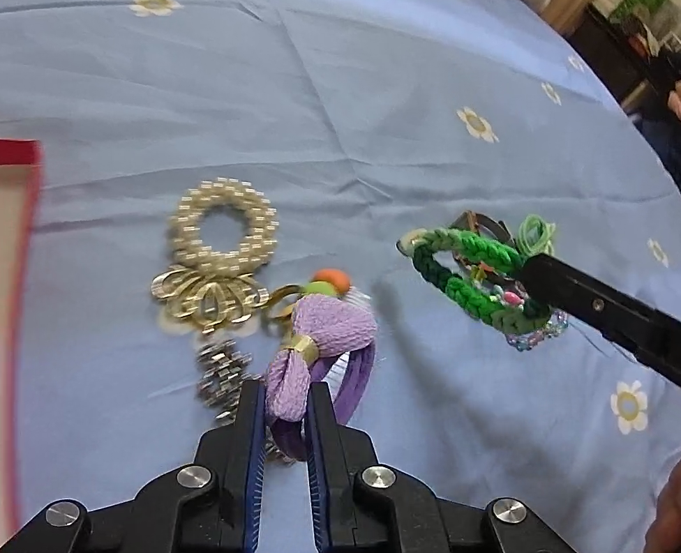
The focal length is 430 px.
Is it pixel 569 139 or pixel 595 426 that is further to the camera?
pixel 569 139

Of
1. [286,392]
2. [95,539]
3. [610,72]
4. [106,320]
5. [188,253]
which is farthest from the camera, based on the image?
[610,72]

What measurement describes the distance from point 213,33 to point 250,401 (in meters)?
0.326

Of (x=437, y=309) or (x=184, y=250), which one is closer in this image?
(x=184, y=250)

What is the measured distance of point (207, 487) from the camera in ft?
0.240

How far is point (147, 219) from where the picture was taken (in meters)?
0.207

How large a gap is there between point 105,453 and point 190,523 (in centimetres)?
10.3

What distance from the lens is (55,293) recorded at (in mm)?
167

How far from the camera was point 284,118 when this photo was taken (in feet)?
0.947

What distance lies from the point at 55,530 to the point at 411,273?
0.768 feet

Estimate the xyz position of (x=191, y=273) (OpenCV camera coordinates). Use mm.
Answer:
(-71, -2, 198)

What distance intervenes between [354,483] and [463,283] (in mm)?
147

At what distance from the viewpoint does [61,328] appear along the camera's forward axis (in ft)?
0.526

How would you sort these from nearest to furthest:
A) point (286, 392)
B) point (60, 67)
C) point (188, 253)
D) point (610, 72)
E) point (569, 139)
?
1. point (286, 392)
2. point (188, 253)
3. point (60, 67)
4. point (569, 139)
5. point (610, 72)

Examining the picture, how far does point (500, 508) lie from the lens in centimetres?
7.0

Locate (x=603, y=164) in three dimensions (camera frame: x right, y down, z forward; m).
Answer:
(0.396, -0.164, 0.540)

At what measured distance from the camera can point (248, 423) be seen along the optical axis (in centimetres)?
9.8

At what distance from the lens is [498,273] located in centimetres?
20.3

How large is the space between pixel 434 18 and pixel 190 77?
17.17 inches

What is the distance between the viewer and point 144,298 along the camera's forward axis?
0.610ft

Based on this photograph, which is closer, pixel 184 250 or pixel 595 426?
pixel 184 250

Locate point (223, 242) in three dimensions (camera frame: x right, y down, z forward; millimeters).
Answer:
(-61, -18, 219)

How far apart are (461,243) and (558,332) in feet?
0.485
